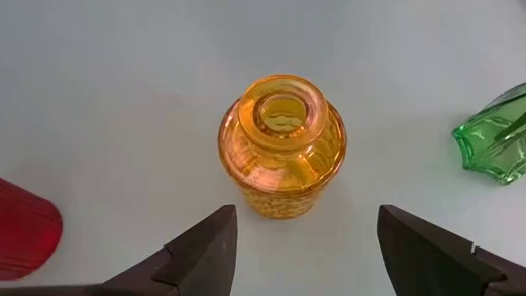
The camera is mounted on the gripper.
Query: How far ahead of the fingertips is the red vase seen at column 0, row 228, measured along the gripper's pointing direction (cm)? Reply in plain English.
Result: Counting only the direction the gripper points, the red vase seen at column 0, row 228 is ahead of the jaw tips by 6.4 centimetres.
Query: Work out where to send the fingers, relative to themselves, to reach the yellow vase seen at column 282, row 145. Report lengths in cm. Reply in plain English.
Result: For the tool tip to get to the yellow vase seen at column 282, row 145, move it 1.1 centimetres left, 0.8 centimetres up and 5.3 centimetres forward.
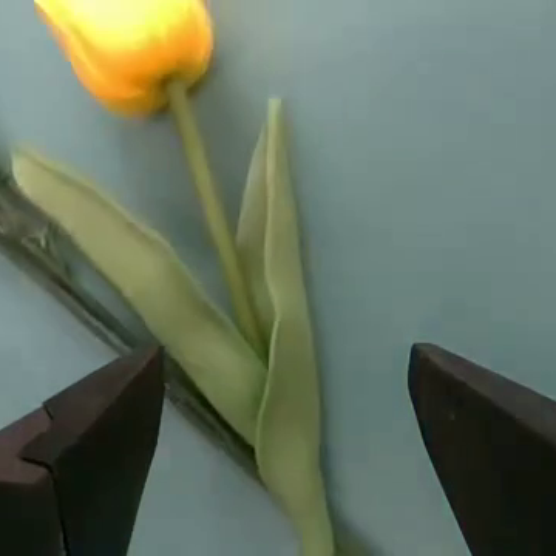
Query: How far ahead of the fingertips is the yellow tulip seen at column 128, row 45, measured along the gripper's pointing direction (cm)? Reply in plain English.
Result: Counting only the direction the gripper points, the yellow tulip seen at column 128, row 45 is ahead of the jaw tips by 1.8 centimetres.
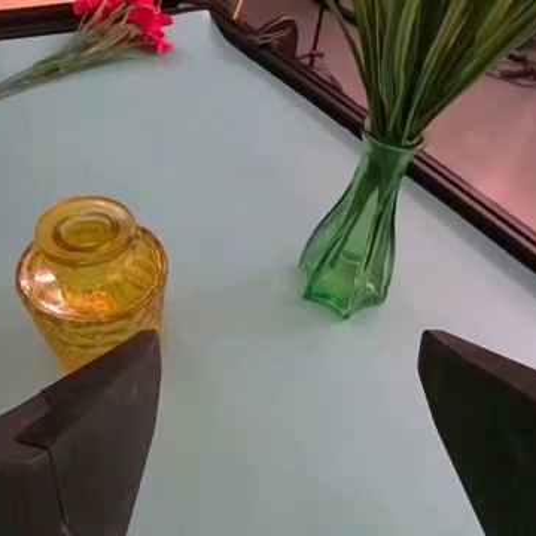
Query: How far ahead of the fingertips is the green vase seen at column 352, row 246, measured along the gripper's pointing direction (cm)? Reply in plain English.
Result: Counting only the direction the gripper points, the green vase seen at column 352, row 246 is ahead of the jaw tips by 18.9 centimetres.
